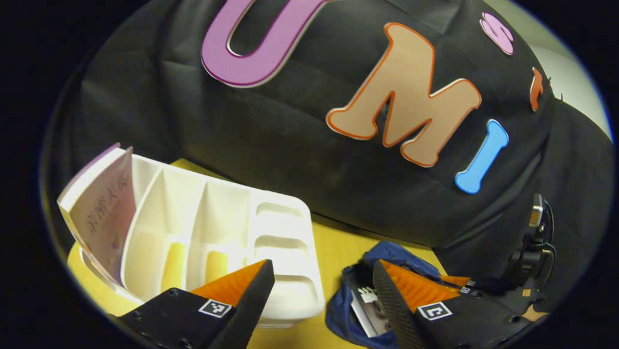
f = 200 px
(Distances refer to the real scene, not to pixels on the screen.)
### Between the spot at (389,88) and the spot at (333,282), what's the distance?
0.520m

### Estimate, in the real 3D scene, the distance from the spot at (317,235) to the spot at (333,80).
0.448m

### Need depth of the spot at (333,282) from the camera.
0.415m

### i need the depth for the spot at (200,115)
0.412m

### I need to know: is the spot at (220,261) over 0.7m from the camera? (Y/N)
N

### checking depth order, the spot at (333,80) or the spot at (317,235) nearer the camera?
the spot at (333,80)

### Quick one: depth of the spot at (389,88)?
0.322m

